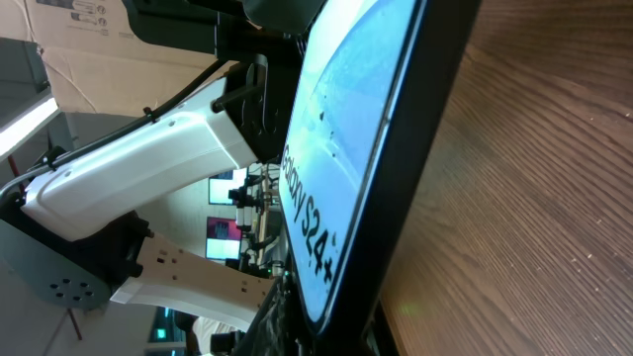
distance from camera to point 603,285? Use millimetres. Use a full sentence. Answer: The camera sees point 603,285 at a depth of 192 mm.
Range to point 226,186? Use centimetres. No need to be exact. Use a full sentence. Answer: The estimated depth of point 226,186 from the camera is 338 cm.
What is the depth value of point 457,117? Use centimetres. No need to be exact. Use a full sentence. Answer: From the lens, point 457,117 is about 33 cm away.
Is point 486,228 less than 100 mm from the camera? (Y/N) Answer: N
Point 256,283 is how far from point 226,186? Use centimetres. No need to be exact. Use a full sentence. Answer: A straight line from point 226,186 to point 256,283 would be 309 cm long.
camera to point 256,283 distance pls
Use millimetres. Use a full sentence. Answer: From the lens, point 256,283 is about 413 mm away.
